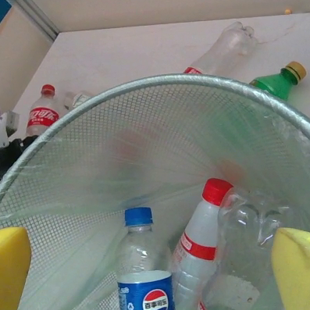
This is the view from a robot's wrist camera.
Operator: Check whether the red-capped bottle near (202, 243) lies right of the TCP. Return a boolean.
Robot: True
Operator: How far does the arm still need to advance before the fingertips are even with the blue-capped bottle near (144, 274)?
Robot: Approximately 5.5 inches
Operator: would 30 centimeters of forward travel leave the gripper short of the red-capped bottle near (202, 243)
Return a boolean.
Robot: False
